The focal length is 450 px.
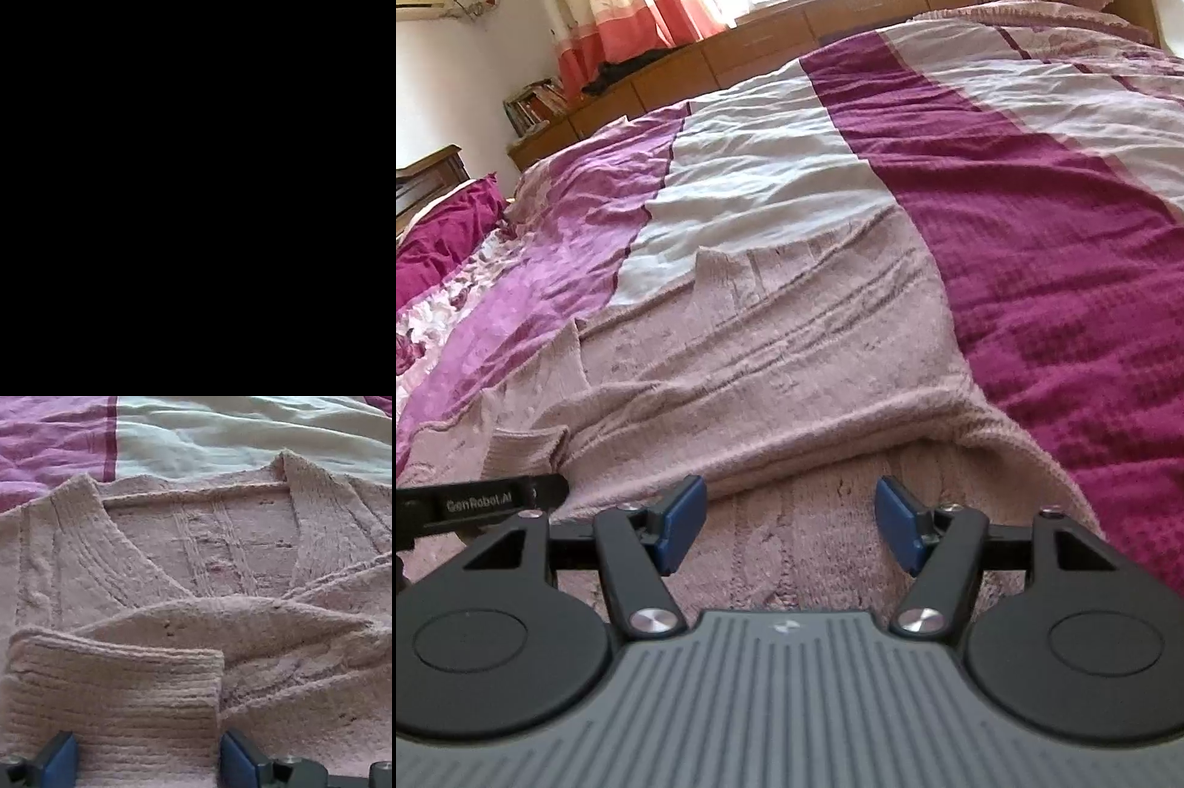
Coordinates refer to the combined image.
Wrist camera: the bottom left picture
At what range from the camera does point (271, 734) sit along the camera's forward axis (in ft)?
0.53

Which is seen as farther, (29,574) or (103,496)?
(103,496)

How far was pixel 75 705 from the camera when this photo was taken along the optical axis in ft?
0.50

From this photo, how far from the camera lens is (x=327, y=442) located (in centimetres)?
35.4

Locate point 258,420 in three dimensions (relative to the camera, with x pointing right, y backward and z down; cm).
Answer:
(5.7, -36.6, -15.0)

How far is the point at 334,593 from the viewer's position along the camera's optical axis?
0.22 metres

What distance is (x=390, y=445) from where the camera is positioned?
1.208 ft

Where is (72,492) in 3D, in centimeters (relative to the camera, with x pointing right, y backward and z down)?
(-7.8, -27.5, -6.5)

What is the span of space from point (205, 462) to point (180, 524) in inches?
3.44

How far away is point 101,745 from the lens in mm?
145

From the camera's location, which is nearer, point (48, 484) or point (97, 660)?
point (97, 660)

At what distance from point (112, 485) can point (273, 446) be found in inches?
5.51

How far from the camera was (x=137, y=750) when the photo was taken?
0.473 ft

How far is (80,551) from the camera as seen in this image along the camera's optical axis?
24.8 centimetres

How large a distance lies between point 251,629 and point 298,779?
0.341 ft

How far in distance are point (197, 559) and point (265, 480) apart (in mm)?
98

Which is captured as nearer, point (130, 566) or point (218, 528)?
point (130, 566)

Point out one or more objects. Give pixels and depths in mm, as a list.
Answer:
- ribbed cuff (118, 697): 152 mm
